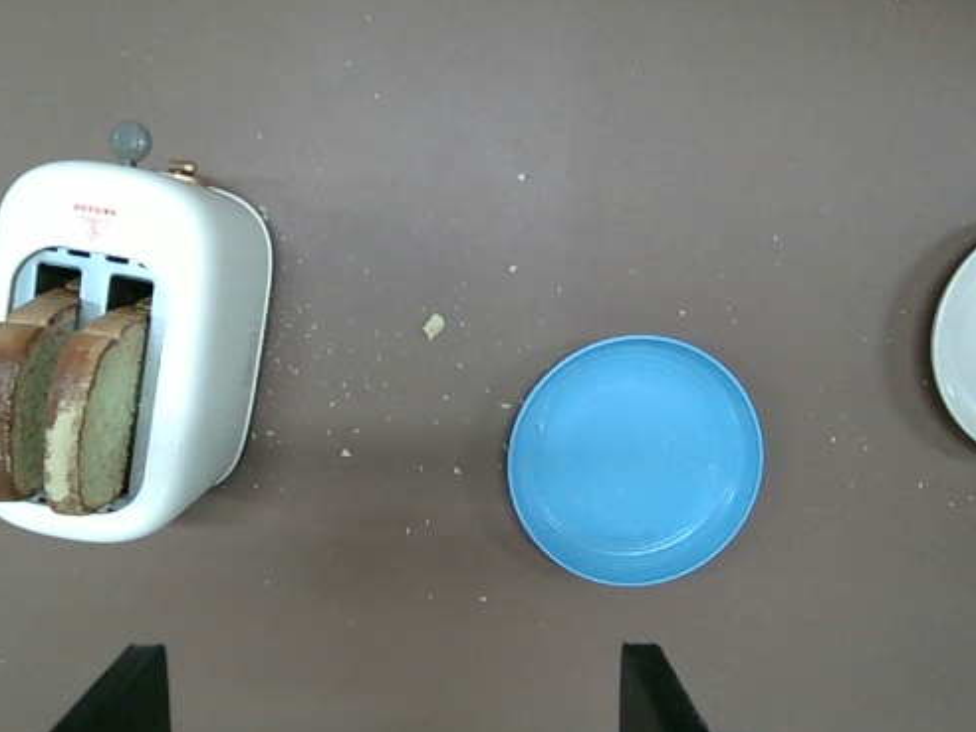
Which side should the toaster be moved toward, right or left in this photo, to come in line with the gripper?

right

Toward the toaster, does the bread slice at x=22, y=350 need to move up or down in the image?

up

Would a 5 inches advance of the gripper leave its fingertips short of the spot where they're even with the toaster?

yes

